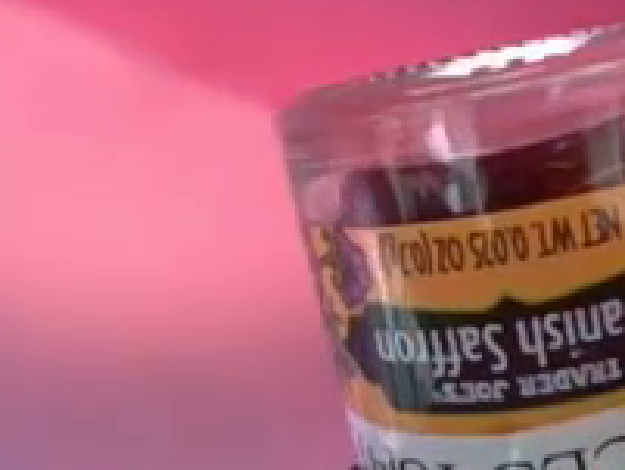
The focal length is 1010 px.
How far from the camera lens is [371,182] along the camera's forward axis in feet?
0.268

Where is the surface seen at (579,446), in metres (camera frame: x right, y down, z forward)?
(0.022, 0.017, 0.079)

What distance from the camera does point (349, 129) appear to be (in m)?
0.082

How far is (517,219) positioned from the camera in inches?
3.03

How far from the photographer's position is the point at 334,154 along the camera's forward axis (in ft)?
0.274

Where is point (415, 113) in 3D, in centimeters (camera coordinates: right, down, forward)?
(0.8, -0.9, 7.8)

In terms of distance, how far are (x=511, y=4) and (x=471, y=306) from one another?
61 millimetres

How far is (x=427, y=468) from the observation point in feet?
0.279

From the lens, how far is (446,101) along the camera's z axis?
0.253 feet

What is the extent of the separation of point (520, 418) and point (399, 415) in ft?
0.037

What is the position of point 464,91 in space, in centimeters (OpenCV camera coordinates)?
(1.2, -1.1, 7.7)

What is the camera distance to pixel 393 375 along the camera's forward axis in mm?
85

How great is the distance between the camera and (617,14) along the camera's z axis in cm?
12.9

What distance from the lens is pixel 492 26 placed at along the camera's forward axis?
0.435 ft
